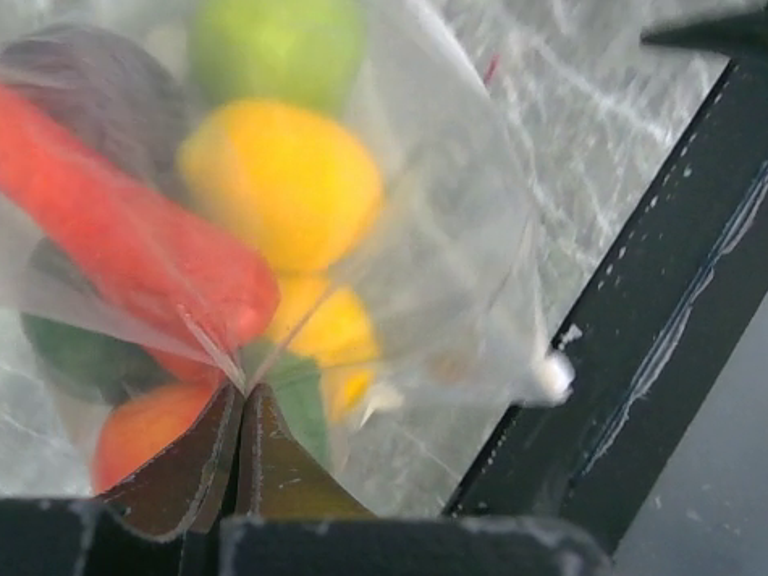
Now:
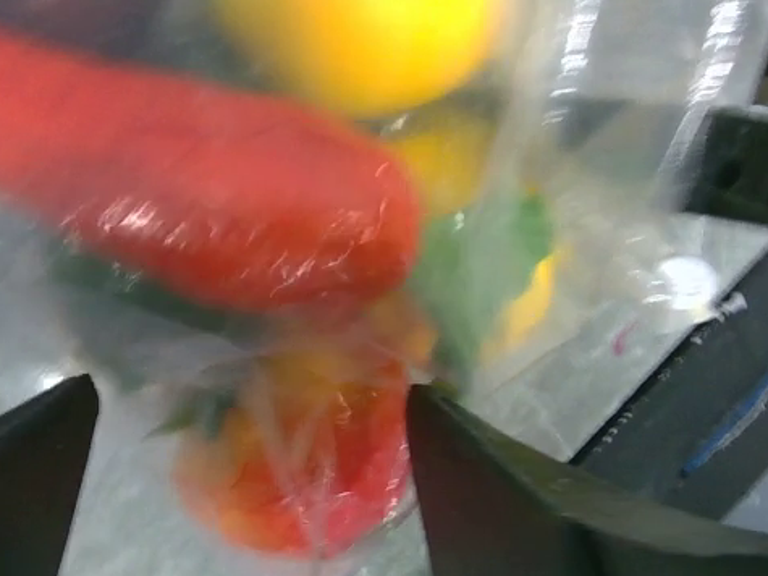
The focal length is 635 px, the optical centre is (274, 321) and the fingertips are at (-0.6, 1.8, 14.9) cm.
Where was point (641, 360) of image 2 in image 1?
[497, 392]
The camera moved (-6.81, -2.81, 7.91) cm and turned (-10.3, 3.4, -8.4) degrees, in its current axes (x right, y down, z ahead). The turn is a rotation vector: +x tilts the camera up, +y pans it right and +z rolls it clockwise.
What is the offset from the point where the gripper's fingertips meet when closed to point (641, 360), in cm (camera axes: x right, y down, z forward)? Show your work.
Same point in image 1: (497, 392)
Lens distortion: small
Corrected for the turn = (497, 392) rotated by (10.3, -3.4, 8.4) degrees = (450, 306)
Shift in x = 450 - 641 = -191 px
Pixels from centre = 450 - 274 = 176 px
Depth = (focal length × move right - pixels from centre × move ahead) / shift = (635 × (-6.81) - 176 × 7.91) / (-191) = (-4324.35 - 1392.16) / (-191) = -5716.51 / (-191) = 29.9 cm
Right of the camera ≈ 17.5 cm
Down from the camera ≈ 1.8 cm
Offset = (right, down, depth) - fingertips = (17.5, 1.8, 29.9) - (-0.6, 1.8, 14.9) = (18.1, 0.0, 15.0) cm
Between the fingers? no
